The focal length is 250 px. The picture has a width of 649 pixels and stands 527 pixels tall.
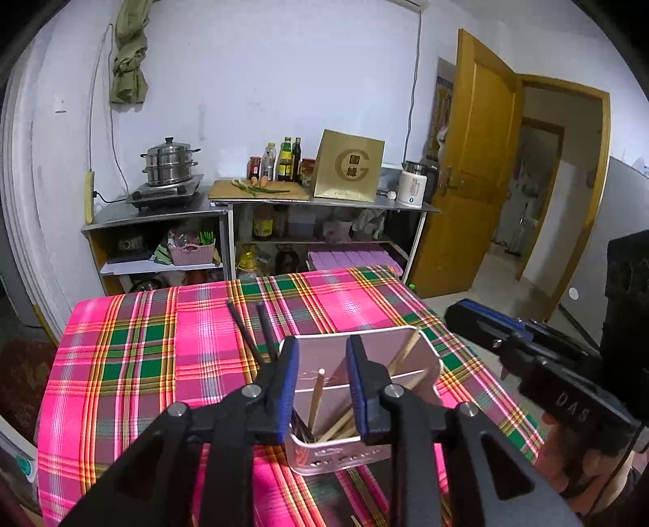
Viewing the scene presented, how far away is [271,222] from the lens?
1367 mm

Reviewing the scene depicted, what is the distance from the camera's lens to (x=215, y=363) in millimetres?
334

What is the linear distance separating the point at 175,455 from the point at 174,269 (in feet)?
3.806

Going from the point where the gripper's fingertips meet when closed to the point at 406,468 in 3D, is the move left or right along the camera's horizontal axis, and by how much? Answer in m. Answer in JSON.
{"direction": "right", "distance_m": 0.022}

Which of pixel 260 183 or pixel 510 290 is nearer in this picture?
pixel 260 183

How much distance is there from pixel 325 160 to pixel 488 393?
3.306 ft

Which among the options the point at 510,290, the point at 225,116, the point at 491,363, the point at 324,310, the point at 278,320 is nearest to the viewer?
the point at 278,320

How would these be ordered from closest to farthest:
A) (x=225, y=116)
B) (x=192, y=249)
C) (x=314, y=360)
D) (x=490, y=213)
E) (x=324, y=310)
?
(x=314, y=360)
(x=324, y=310)
(x=192, y=249)
(x=225, y=116)
(x=490, y=213)

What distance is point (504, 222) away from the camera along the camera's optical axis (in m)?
2.866

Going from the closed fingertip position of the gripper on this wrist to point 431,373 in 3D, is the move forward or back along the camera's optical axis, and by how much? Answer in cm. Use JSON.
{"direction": "forward", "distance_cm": 8.9}

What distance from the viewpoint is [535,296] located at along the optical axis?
2093mm

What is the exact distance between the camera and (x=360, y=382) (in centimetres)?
8.5

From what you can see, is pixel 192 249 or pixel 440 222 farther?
pixel 440 222

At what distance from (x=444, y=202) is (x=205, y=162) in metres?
1.420

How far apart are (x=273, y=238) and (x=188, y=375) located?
1174 mm

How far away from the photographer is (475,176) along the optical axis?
130.4 cm

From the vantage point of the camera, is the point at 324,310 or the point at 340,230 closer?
the point at 324,310

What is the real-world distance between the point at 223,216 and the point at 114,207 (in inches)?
24.77

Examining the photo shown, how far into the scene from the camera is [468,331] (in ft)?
0.412

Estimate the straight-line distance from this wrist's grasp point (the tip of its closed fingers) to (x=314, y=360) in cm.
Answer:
12.0

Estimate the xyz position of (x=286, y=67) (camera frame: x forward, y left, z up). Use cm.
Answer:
(100.8, 19.4, 118.0)

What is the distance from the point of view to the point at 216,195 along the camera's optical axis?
936 mm

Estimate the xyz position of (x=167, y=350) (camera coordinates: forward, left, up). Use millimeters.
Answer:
(331, 243, -114)

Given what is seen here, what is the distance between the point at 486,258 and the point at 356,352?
3433 millimetres

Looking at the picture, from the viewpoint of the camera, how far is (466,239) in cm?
159.1

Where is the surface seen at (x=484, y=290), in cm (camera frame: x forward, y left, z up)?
(204.7, -158.9, -11.0)

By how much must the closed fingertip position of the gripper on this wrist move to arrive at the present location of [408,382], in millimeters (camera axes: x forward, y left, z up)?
(95, -88, -70)
